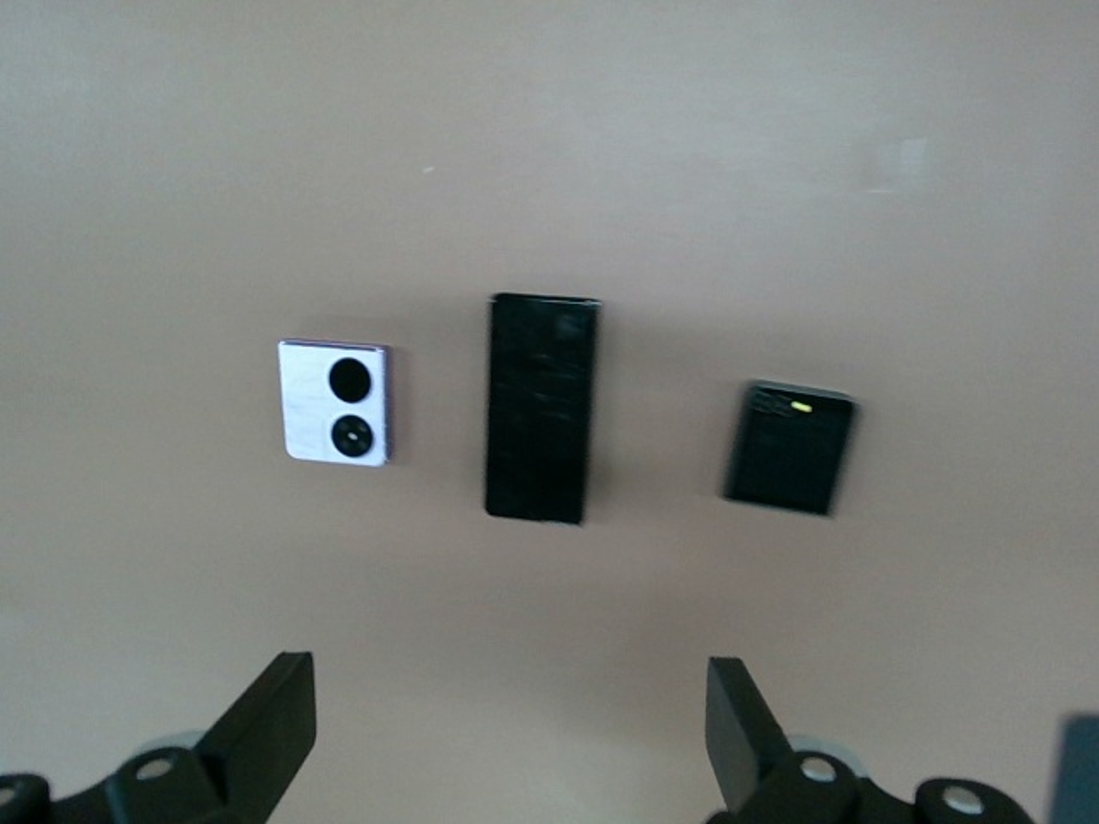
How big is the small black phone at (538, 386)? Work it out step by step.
Real size ≈ 15.5 cm
Edge pixels: (528, 520), (546, 295)
Size in pixels = √((546 - 528)² + (520 - 295)²) = 226 px
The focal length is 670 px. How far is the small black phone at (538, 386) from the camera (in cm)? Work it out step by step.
Distance = focal length · real size / size in pixels = 670 · 15.5 / 226 = 46.0 cm
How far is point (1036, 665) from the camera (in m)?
0.462
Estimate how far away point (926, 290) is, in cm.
40.1
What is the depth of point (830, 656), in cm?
48.0
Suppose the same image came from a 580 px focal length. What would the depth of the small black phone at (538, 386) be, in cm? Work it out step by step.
Distance = focal length · real size / size in pixels = 580 · 15.5 / 226 = 39.8 cm
